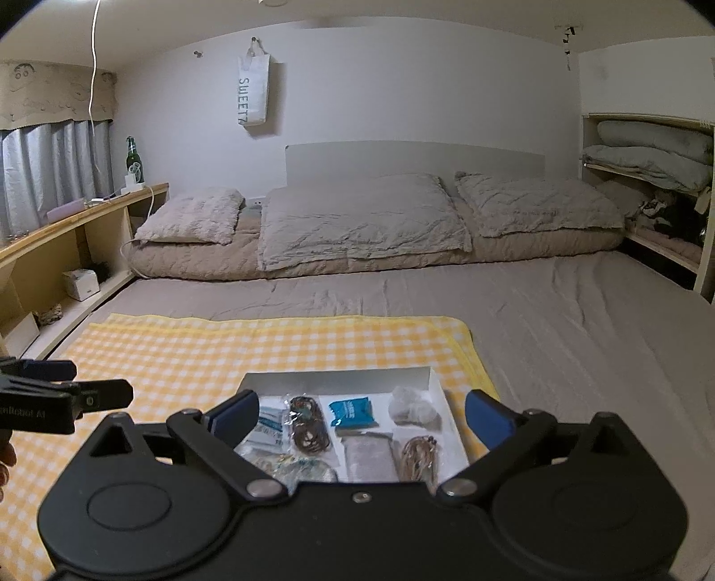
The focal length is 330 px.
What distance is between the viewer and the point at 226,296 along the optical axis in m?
0.92

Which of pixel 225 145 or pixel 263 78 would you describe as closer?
pixel 263 78

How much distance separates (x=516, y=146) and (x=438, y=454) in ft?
4.46

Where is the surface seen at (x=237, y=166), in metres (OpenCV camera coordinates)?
(-0.537, -0.602, 1.227)

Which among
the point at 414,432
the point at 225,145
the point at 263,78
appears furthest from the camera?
the point at 225,145

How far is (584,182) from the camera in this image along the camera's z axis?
116.5 centimetres

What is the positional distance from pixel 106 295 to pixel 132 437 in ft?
3.66

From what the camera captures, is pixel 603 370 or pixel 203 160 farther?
pixel 203 160

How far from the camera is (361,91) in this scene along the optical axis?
1.12 metres

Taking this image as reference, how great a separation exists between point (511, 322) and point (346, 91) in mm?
1064

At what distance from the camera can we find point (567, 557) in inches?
1.29

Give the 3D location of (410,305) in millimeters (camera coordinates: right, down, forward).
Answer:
(113, -13, 828)

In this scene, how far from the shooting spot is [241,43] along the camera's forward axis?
3.160ft

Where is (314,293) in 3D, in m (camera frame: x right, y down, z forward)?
(-0.142, -0.048, 0.917)

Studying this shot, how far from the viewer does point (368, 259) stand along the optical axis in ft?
3.40

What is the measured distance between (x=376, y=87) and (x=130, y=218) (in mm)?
1084

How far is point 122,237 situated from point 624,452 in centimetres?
135.6

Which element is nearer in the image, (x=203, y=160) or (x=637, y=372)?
(x=637, y=372)

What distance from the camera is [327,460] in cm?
42.1

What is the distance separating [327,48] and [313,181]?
1.910 feet

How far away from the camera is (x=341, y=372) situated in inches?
20.98

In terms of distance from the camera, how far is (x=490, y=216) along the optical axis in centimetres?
107.1

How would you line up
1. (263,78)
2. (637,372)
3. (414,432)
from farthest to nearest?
1. (263,78)
2. (637,372)
3. (414,432)
